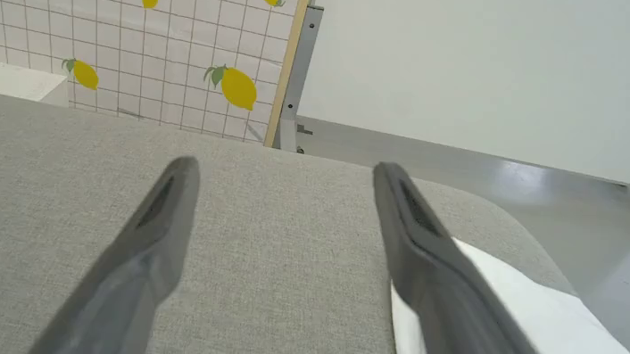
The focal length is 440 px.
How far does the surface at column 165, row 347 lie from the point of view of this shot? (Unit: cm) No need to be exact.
Roughly 26 centimeters from the viewpoint.
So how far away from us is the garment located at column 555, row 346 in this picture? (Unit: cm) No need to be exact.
33 centimeters or so.
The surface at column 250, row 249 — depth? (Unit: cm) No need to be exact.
About 34 centimeters from the camera.
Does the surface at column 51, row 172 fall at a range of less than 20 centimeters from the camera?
no
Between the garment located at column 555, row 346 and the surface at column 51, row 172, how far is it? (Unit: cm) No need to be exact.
Best guess: 39 centimeters.
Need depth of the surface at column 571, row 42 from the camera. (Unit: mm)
1092 millimeters.
